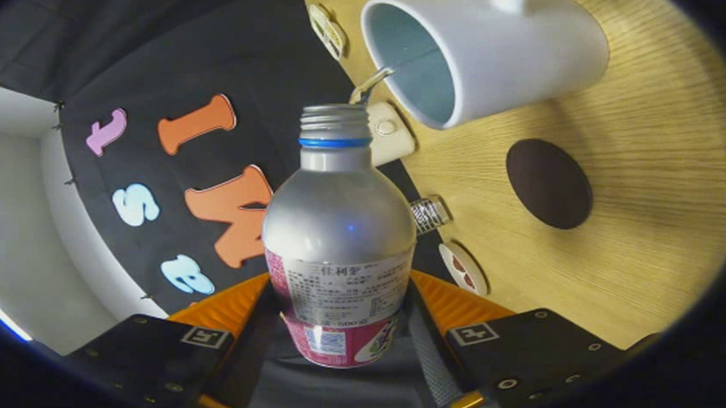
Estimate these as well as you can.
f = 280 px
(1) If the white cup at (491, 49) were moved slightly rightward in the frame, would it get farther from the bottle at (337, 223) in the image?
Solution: Yes.
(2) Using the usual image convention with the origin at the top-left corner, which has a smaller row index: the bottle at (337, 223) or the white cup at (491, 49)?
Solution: The white cup.
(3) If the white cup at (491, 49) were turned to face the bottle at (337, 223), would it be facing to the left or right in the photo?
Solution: Left.
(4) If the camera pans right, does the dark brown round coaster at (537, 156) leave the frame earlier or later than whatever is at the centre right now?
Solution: Later.
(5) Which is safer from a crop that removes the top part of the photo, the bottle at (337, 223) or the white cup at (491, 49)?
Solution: The bottle.
